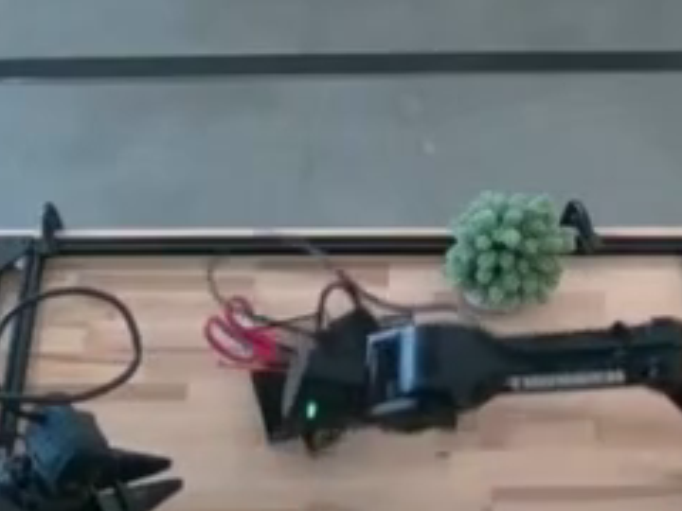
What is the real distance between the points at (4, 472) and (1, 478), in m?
0.009
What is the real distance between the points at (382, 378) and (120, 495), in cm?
23.6
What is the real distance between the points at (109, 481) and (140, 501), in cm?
4.2
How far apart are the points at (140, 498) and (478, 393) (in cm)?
29.1
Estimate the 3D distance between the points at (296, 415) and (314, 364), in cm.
13.6
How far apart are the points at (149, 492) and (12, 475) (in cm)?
11.1
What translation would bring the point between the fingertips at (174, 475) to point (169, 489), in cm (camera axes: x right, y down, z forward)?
-0.1, 1.0, -1.9
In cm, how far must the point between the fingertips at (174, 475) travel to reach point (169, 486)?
2.3
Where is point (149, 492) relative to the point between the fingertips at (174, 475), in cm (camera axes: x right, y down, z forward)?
-1.4, 1.0, -4.1
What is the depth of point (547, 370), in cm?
71.2
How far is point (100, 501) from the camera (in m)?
0.715
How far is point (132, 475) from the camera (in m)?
0.787
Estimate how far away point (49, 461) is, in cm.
68.8
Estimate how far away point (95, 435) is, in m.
0.692
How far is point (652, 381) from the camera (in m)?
0.696
